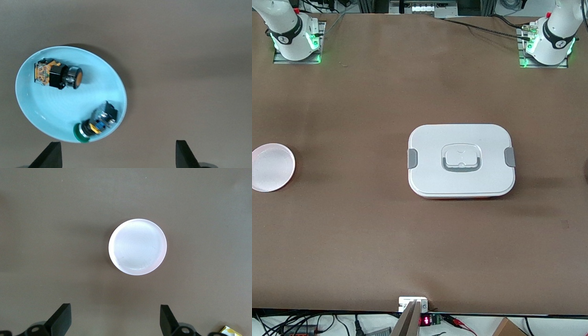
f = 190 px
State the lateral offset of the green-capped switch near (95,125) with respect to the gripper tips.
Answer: left by 5.0 centimetres
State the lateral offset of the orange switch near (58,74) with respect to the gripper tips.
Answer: left by 10.1 centimetres
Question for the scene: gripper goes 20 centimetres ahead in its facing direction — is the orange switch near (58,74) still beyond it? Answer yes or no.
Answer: no
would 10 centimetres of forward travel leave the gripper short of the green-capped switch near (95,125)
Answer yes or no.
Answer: yes
